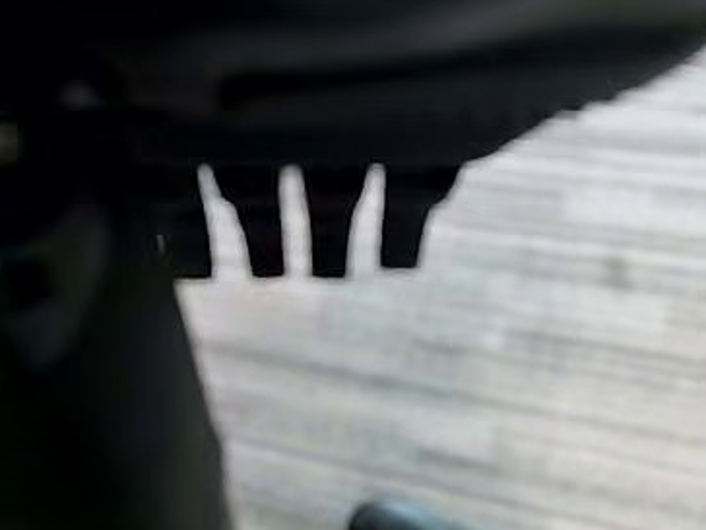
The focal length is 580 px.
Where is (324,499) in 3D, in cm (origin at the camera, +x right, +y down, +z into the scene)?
(-2.7, 22.5, 55.1)

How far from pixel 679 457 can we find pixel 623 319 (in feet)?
0.421

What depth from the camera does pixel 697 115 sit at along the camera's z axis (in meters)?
0.618

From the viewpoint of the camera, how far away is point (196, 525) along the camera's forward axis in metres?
0.079

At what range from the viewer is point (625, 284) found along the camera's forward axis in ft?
1.886

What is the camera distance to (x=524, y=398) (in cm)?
55.3

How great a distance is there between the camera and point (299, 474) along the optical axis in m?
0.562

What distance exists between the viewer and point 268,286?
63.0 cm

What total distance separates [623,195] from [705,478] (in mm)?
272

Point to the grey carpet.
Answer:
[675,305]

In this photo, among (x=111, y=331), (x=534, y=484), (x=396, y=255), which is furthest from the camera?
(x=534, y=484)

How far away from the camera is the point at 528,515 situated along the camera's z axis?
51.9 cm

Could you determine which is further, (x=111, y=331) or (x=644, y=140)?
(x=644, y=140)

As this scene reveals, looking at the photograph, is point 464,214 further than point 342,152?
Yes

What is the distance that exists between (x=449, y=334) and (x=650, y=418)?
0.191 m

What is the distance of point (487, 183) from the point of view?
2.064 feet

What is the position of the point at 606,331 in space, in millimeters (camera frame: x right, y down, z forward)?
(239, 63, 563)
